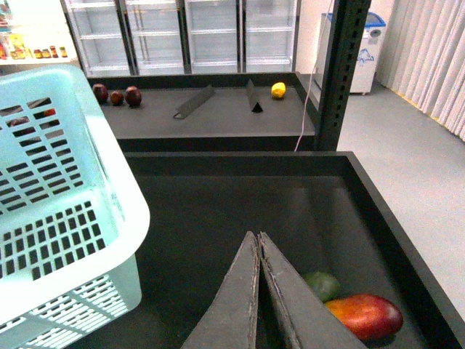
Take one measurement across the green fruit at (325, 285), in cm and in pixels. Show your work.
Actual size ≈ 5.1 cm
Opposite edges: (314, 272), (334, 296)
Size in the image = √((334 − 314)² + (296 − 272)²) = 31 px
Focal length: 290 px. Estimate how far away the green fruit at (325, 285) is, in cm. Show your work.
Depth = focal length × actual size / size in the image = 290 × 5.1 / 31 = 47.7 cm
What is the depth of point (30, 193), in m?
0.41
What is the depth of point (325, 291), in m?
0.49
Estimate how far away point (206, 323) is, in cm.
6.1
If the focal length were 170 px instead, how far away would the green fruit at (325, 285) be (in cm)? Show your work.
Depth = focal length × actual size / size in the image = 170 × 5.1 / 31 = 28.0 cm
